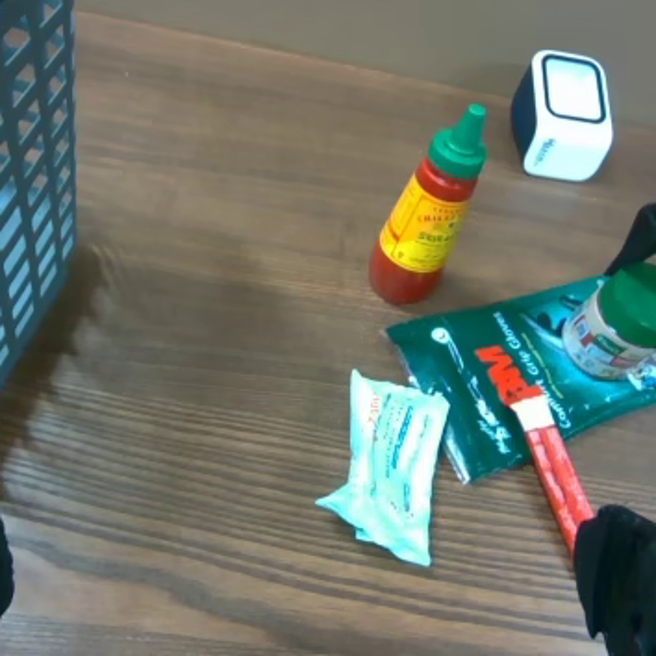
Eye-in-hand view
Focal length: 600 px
Gust hitting the green pouch on its outward-facing side: would it move left or right in the photo?
(a) right (b) left
b
If a hand at the photo's centre retreats from the green pouch, does it go right or left?
(a) right (b) left
b
